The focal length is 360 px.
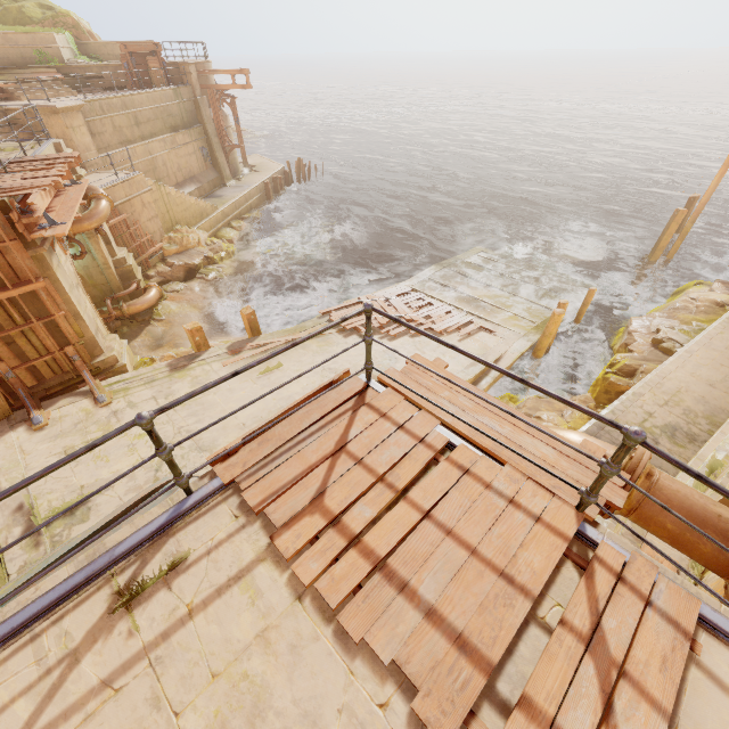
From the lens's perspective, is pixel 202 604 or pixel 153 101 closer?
pixel 202 604

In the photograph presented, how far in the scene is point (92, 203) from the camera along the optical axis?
12242 millimetres

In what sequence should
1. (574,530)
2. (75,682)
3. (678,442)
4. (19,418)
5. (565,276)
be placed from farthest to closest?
(565,276) > (19,418) > (678,442) > (574,530) > (75,682)

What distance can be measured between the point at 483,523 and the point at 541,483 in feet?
2.10

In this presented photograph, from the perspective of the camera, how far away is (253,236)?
25.7 metres

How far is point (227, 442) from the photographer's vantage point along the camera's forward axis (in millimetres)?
8484

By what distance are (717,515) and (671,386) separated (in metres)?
7.27

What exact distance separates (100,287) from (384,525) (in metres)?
16.0

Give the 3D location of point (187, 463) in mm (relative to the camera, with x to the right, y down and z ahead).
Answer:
(-3832, 2132, 7887)

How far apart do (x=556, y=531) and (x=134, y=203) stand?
65.3 feet

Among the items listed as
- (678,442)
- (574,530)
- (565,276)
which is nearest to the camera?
(574,530)

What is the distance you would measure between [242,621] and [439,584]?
131cm

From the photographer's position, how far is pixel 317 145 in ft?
164

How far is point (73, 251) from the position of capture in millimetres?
13117

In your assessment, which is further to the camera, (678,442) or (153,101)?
(153,101)

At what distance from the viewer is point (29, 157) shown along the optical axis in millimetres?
9758

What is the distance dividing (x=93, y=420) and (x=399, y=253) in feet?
62.4

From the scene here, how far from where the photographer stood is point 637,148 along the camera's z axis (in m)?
45.5

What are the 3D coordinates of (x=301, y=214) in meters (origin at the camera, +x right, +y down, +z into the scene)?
(-5.04, -11.94, 29.05)

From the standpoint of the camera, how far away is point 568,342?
16031 millimetres

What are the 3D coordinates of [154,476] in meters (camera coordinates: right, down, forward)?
(-4.34, 2.32, 7.53)

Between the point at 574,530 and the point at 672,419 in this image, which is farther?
the point at 672,419

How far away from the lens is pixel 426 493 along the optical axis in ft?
9.68
